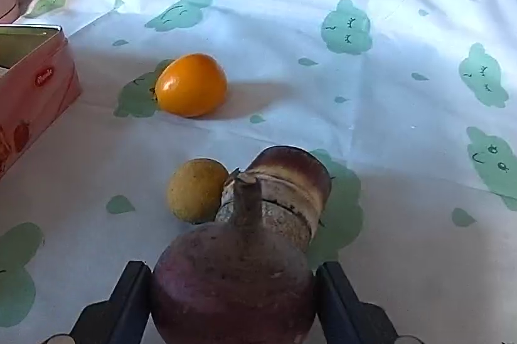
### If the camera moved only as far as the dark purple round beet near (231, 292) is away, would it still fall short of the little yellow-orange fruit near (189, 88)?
yes

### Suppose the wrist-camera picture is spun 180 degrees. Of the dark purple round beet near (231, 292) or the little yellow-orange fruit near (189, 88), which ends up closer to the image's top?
the dark purple round beet

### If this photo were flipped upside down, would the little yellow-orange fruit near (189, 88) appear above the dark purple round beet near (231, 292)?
no

